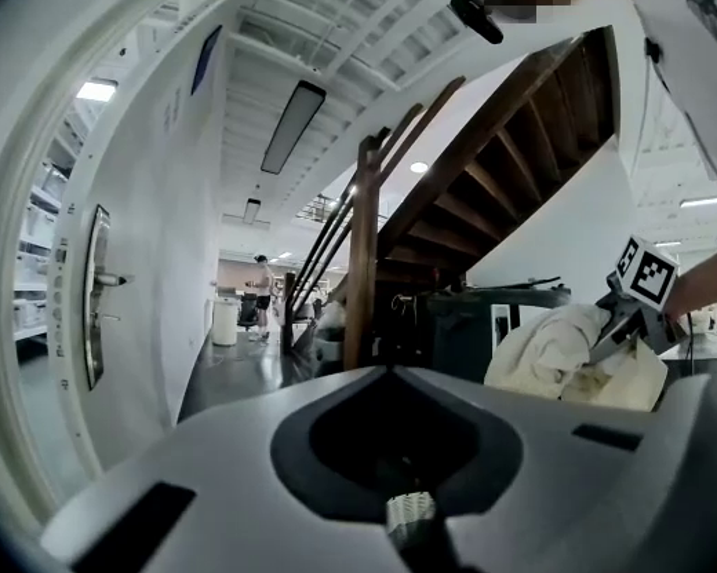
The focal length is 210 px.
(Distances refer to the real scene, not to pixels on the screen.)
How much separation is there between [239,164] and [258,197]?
1035mm

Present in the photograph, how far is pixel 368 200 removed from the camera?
1480 millimetres

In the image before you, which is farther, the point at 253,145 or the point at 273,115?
the point at 253,145

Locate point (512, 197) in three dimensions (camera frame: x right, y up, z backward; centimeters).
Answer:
(135.0, 77.4, -143.4)

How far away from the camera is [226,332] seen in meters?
3.365

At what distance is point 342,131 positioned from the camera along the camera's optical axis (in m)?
1.755

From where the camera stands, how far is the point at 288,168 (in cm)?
246.2

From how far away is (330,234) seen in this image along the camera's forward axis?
205.2cm

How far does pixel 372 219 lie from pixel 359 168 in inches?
19.38

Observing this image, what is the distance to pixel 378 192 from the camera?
1522 mm

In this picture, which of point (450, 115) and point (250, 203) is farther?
point (250, 203)

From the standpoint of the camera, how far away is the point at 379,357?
1889 millimetres

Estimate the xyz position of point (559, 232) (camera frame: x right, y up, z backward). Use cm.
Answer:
(182.1, 46.3, -134.4)

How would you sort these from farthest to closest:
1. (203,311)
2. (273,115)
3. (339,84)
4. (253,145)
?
1. (203,311)
2. (253,145)
3. (273,115)
4. (339,84)

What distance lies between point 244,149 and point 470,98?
7.857ft

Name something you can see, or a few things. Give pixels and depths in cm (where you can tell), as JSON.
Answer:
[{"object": "wooden staircase", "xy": [491, 190], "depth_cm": 118.4}, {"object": "cloth", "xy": [561, 349]}]

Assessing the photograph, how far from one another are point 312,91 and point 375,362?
7.134 feet

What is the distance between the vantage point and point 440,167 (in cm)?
105.3
